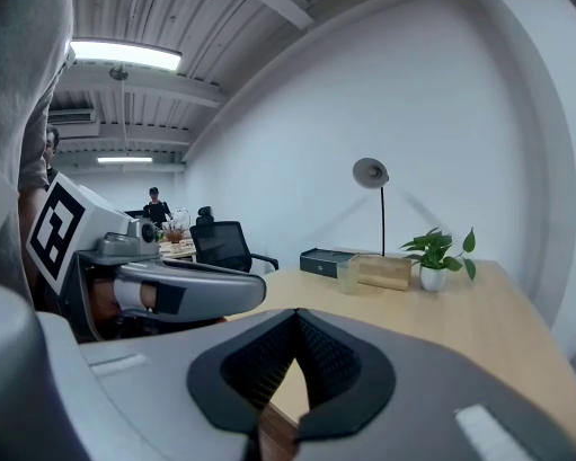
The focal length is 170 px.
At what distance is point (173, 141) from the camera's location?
9.526ft

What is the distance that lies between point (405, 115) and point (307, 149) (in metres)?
0.732

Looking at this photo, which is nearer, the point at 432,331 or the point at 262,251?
the point at 432,331

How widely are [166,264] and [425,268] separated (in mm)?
634

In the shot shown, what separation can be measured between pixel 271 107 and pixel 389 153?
125.6 cm

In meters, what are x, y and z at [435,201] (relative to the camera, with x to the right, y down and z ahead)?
(0.769, -0.154, 0.706)

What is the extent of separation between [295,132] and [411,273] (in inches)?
51.64

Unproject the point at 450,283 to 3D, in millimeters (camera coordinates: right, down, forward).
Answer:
(571, 190, 442)

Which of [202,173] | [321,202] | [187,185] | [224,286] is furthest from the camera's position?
[187,185]

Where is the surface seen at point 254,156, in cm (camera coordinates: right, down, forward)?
(-37.1, -80.4, 174.4)

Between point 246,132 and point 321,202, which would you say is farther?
point 246,132

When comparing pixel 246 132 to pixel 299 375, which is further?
pixel 246 132

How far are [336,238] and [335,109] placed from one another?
92.7cm

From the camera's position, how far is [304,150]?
1269 millimetres

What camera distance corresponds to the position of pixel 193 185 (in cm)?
343.2

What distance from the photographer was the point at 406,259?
53.6 cm

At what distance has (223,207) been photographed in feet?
7.893

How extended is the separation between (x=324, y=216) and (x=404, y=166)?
0.632m

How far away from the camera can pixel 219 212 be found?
2.544 m

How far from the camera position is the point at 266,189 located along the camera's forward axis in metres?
1.661

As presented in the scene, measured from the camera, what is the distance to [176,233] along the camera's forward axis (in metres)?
1.232

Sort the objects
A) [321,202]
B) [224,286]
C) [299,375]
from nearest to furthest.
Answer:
[224,286]
[299,375]
[321,202]

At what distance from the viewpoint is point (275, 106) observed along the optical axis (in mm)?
1431
